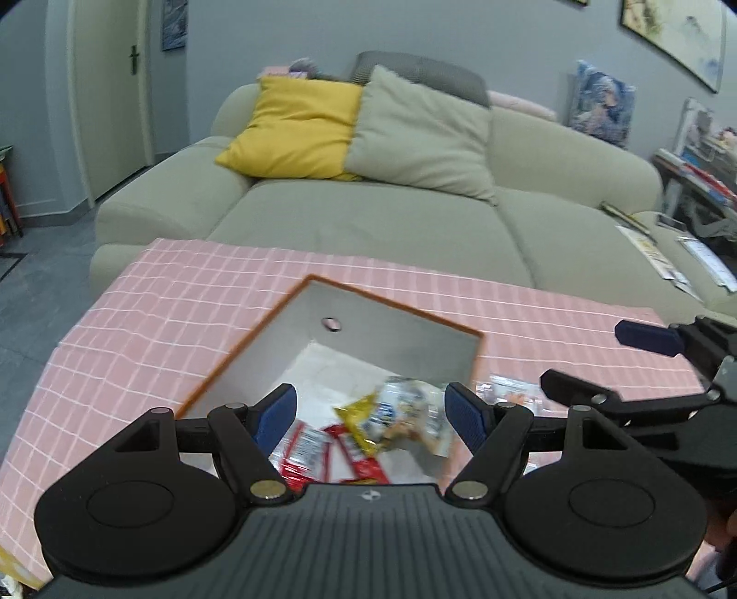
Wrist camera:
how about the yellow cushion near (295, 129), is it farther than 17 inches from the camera yes
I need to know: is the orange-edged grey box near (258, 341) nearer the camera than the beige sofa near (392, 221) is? yes
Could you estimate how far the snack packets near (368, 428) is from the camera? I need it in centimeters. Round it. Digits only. 34
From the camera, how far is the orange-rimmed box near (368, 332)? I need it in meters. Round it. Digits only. 0.41
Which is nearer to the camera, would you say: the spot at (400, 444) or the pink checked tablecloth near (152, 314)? spot at (400, 444)
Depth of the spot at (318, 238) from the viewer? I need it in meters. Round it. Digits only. 0.68
